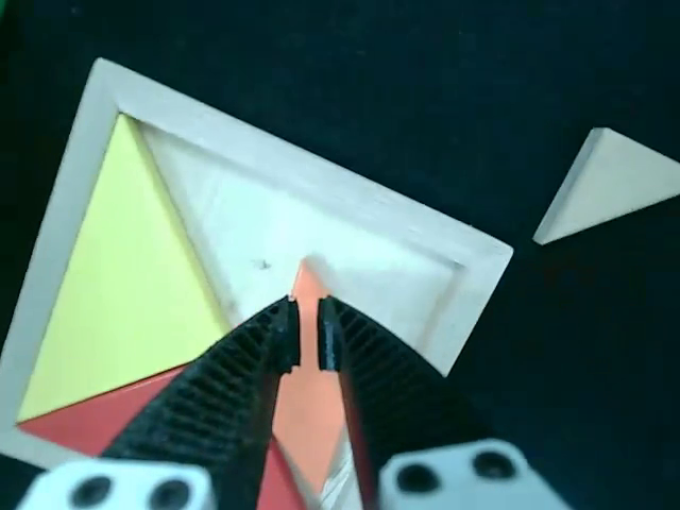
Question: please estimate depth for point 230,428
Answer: About 3.4 inches

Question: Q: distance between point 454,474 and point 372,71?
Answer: About 4.1 inches

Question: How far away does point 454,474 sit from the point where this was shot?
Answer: About 2.9 inches

